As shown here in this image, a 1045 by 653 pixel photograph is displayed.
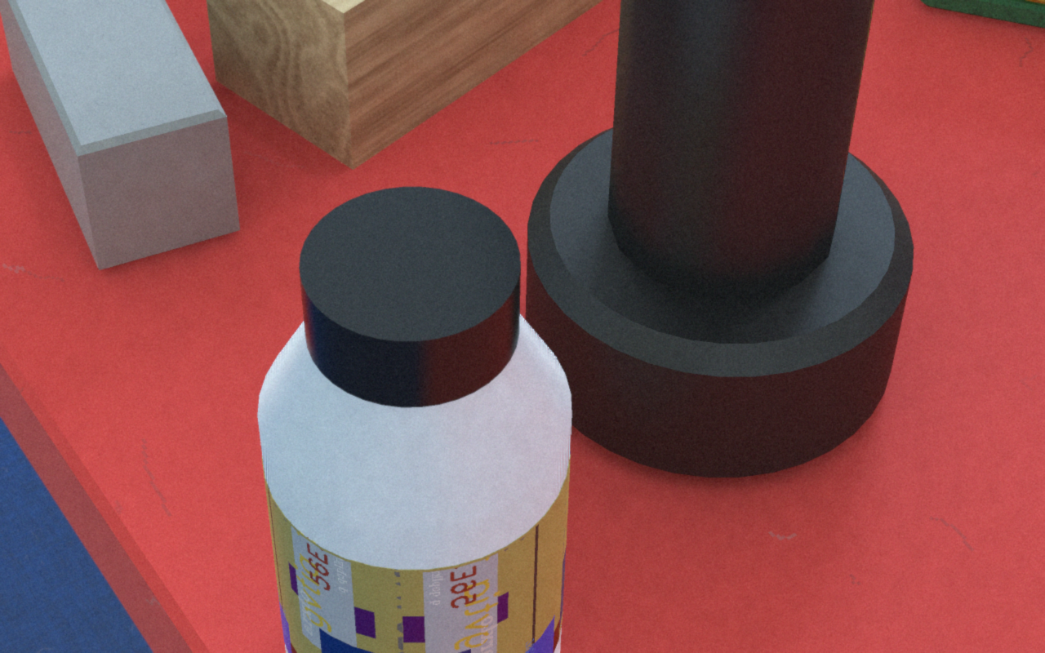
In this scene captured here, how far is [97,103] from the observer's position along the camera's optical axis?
393 mm

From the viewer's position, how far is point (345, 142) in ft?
1.40

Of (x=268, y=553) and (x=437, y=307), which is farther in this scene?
(x=268, y=553)

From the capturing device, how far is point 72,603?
120.5cm

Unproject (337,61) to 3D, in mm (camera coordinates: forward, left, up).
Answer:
(411, 37, 54)

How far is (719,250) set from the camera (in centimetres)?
34.7

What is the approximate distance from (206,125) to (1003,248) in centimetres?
16.3

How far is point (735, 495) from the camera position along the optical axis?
1.213 ft

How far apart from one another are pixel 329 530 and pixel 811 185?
10.7cm

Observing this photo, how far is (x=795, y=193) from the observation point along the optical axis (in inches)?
13.41

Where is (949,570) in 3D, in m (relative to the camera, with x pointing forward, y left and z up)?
(0.359, -0.075, -0.043)

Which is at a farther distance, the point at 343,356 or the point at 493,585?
the point at 493,585

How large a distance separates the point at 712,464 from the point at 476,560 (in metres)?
0.09

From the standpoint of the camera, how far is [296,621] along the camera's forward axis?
312mm

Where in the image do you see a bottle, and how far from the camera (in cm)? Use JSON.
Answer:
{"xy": [416, 439], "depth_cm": 27.6}

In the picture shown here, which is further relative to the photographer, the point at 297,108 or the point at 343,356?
the point at 297,108

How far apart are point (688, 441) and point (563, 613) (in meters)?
0.04

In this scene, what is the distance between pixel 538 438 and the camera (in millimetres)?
286
